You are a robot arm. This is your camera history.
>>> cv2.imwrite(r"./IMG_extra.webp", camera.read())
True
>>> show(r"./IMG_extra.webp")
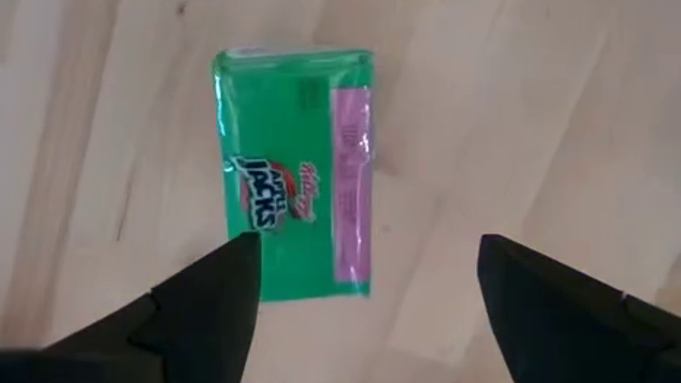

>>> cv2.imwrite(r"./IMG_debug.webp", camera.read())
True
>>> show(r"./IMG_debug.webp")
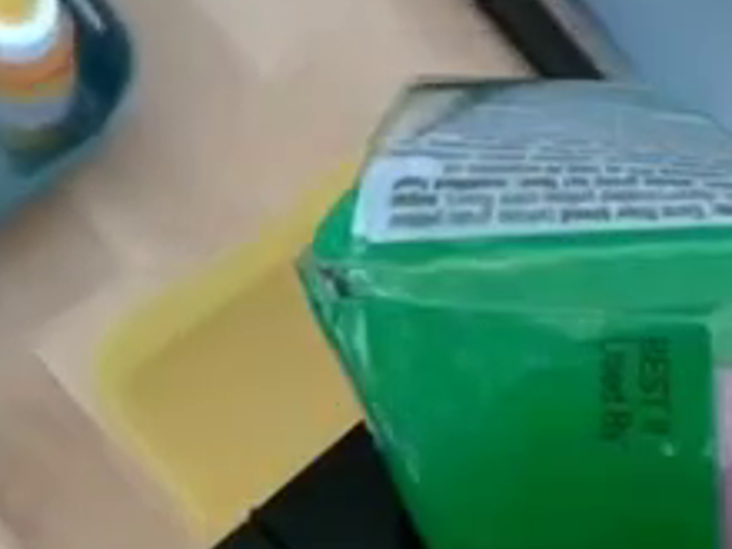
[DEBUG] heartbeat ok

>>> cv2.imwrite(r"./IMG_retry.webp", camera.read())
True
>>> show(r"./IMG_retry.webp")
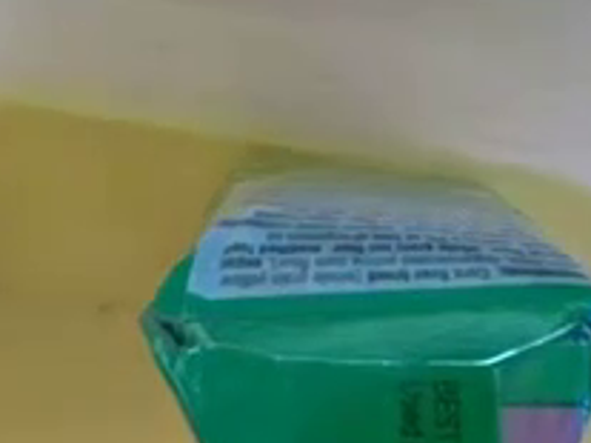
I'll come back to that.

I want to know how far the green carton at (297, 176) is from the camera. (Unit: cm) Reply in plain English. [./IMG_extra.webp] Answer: Roughly 12.5 cm from the viewpoint.
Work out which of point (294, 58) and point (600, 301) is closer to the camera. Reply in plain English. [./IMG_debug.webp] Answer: point (600, 301)
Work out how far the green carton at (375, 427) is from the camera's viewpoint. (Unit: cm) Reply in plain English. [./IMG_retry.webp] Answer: The depth is 7.3 cm.
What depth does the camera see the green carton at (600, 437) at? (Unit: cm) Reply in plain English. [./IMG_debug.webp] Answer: Close to 7.3 cm.
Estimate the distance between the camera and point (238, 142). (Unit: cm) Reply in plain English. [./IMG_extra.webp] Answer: Approximately 12.2 cm.
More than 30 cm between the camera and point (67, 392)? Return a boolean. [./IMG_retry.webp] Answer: False
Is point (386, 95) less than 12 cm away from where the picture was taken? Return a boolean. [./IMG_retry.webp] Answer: False
